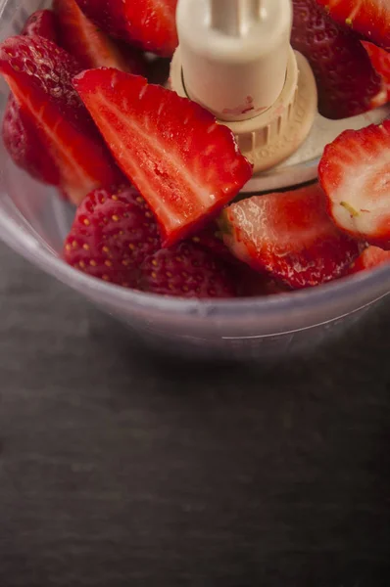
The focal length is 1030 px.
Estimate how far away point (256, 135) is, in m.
0.207
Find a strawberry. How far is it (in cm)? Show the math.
Position in the image: (166, 148)
Edge pixels: (93, 71), (220, 208)
Span in pixels = √((220 - 93)² + (208 - 71)²) = 187 px
Actual span ≈ 3.6 cm
Depth = focal length × actual span / span in pixels = 1030 × 3.6 / 187 = 19.8 cm
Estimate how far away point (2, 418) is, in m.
0.219
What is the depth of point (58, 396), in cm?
22.0
